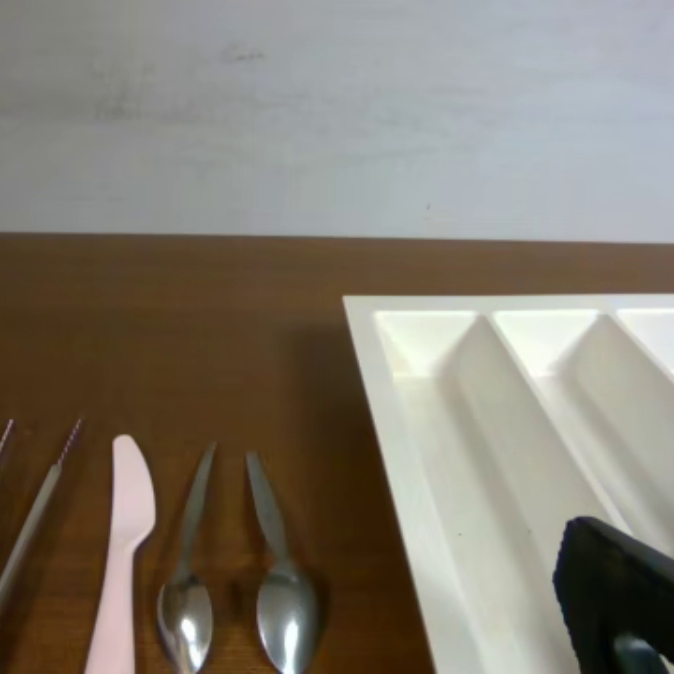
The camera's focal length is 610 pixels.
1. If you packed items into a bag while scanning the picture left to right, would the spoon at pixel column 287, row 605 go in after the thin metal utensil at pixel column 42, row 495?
yes
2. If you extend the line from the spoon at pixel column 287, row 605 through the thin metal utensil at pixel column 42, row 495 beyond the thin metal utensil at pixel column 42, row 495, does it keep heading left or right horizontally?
left
